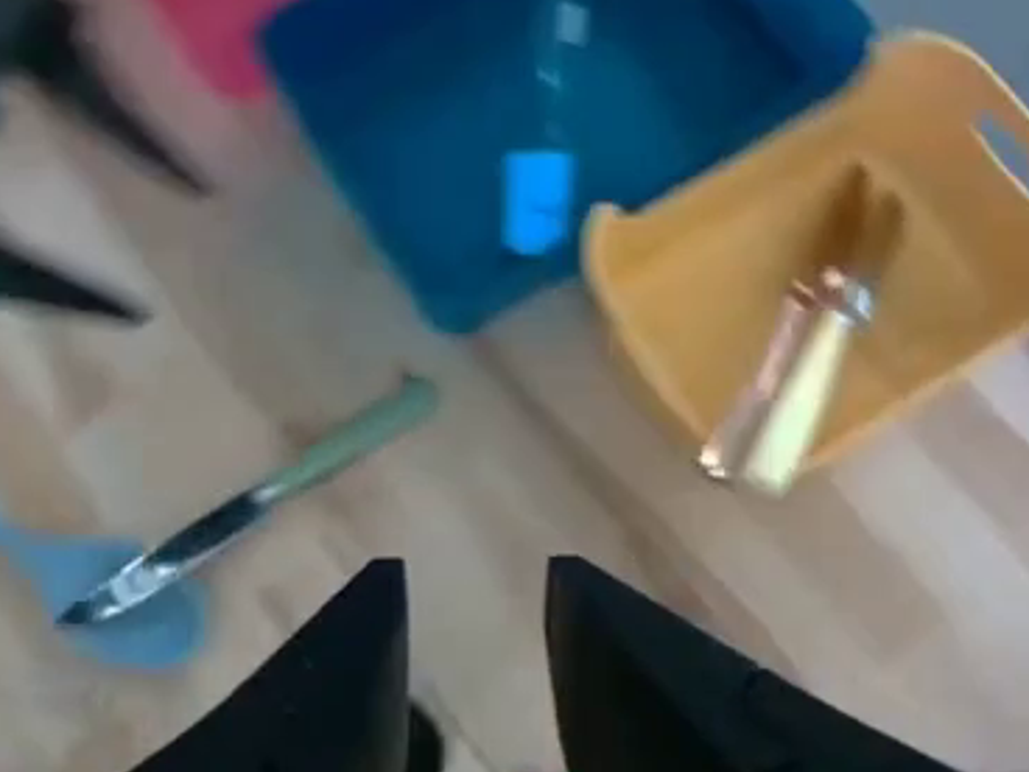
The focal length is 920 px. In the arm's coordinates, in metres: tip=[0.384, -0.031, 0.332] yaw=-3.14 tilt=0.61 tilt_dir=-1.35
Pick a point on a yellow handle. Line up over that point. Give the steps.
Yellow handle: pixel (792, 423)
Going straight down, the gripper lands at: (532, 652)
Gap right in the picture ~ 0.108 m
Gap up in the picture ~ 0.090 m
Picture right, in the arm's axes = (cos(yaw), sin(yaw)) = (cos(-3.14), sin(-3.14)) = (-1.000, -0.002)
Picture up, in the arm's axes = (-sin(yaw), cos(yaw)) = (0.002, -1.000)
Move = gap right * picture right + gap up * picture up = 0.108 * (-1.000, -0.002) + 0.090 * (0.002, -1.000) = (-0.108, -0.090) m
Goal = tip + move = (0.384, -0.031) + (-0.108, -0.090) = (0.276, -0.121) m
Distance to move = sqrt((-0.108)**2 + (-0.090)**2) = 0.141 m
Lined up to begin with (within 0.02 m)? 0.141 >= 0.02, so no
